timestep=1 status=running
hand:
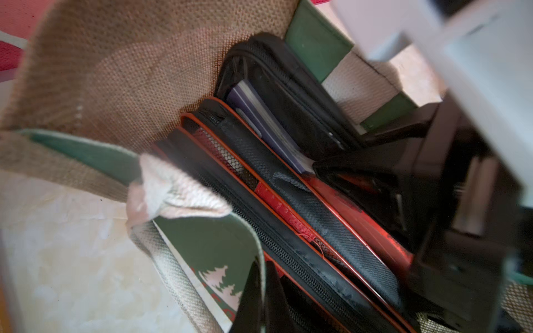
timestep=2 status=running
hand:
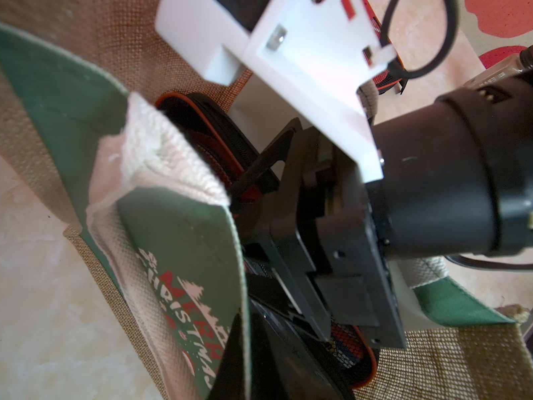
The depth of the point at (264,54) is 2.4 in.
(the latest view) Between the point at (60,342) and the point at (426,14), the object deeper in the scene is the point at (426,14).
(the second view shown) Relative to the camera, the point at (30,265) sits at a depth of 8.6 in.
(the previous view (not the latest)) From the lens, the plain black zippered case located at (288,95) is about 5.0 in away.
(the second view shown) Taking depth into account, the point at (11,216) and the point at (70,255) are 2.9 in apart.
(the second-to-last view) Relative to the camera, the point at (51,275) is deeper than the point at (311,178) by 3.2 in.
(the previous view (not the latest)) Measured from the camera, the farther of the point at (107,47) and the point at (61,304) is the point at (61,304).
